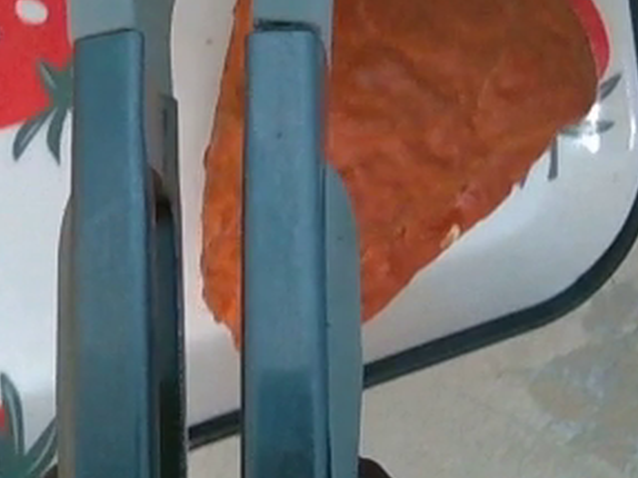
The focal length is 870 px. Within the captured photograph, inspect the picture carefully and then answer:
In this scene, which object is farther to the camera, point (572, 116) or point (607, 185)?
point (607, 185)

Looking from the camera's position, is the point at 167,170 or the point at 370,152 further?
the point at 370,152

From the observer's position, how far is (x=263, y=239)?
0.080 metres

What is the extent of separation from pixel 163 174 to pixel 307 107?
15 millimetres

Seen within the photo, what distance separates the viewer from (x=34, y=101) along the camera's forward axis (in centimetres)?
20.3

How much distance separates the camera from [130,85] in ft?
0.268

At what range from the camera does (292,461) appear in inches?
3.07

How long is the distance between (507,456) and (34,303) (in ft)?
0.503

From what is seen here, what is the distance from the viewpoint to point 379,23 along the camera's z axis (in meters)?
0.177

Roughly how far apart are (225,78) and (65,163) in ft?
0.148

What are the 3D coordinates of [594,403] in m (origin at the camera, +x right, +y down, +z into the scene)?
(0.085, 0.051, 0.287)

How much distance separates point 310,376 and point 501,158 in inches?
5.14

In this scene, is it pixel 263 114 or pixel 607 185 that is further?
pixel 607 185

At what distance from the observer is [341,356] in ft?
0.267

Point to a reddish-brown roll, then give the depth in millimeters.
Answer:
(423, 58), 180 millimeters

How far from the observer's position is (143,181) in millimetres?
81

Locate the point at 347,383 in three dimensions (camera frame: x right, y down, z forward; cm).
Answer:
(0.2, 1.3, 8.2)

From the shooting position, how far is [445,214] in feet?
0.661
